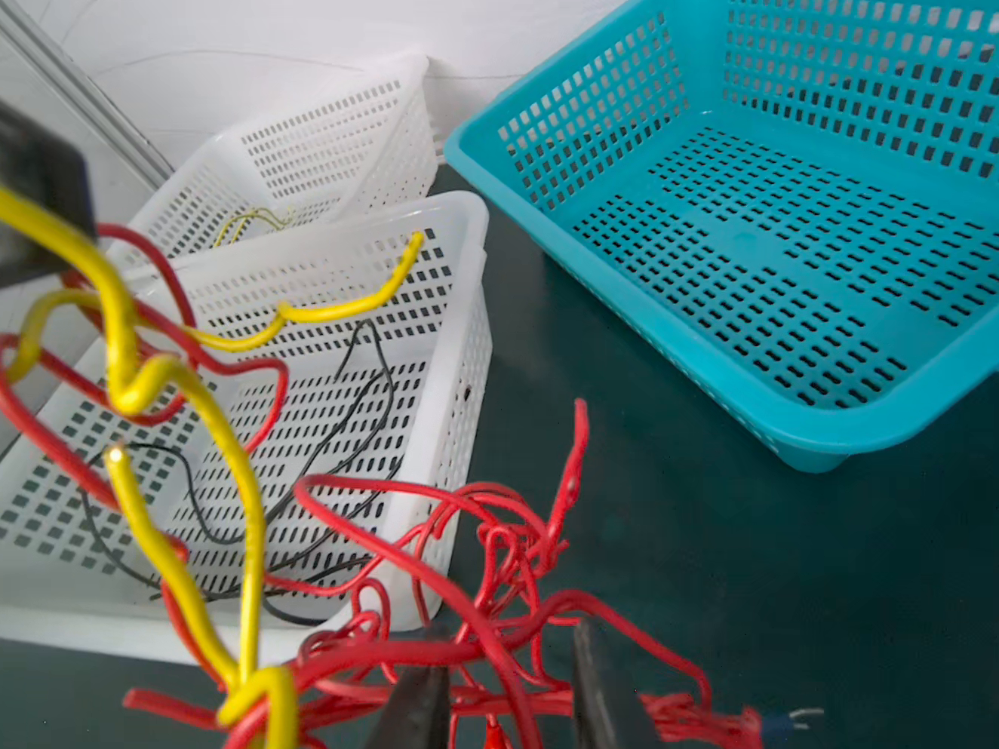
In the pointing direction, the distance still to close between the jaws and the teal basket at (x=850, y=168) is 33 centimeters.
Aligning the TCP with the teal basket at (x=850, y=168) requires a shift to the right.
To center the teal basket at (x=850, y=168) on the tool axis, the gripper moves 25 centimeters to the right and 4 centimeters up.
